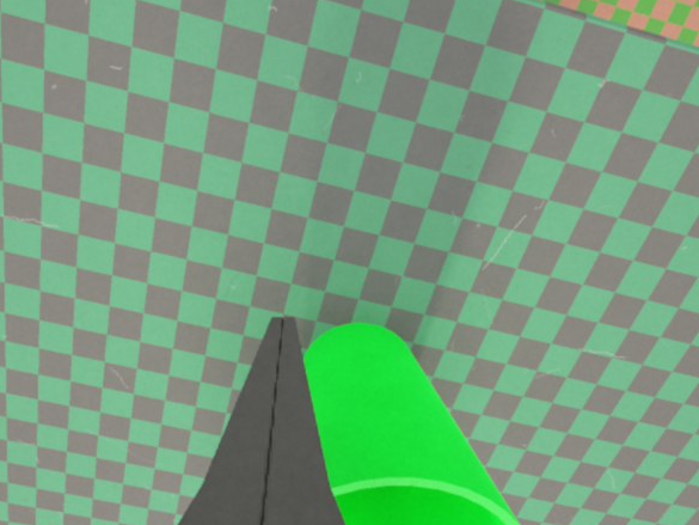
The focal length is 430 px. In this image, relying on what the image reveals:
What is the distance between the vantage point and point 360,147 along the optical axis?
20.0cm

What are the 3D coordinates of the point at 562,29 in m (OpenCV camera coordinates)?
(0.087, -0.097, 0.191)

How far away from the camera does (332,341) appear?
8.60 inches

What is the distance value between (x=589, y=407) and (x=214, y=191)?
0.796ft

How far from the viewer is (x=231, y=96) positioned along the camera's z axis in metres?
0.187

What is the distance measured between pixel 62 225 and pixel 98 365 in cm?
8.2

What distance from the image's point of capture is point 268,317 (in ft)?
0.749

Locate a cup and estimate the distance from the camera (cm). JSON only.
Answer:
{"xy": [399, 446], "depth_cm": 13.8}

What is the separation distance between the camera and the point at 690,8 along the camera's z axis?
86.2 centimetres

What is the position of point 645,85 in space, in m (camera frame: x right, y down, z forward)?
(0.126, -0.076, 0.202)

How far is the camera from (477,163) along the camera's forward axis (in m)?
0.208

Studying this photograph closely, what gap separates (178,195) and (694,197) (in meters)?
0.245

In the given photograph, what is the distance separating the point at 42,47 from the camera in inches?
6.81

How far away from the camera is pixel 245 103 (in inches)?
7.44

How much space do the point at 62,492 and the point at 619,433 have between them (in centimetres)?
34.9
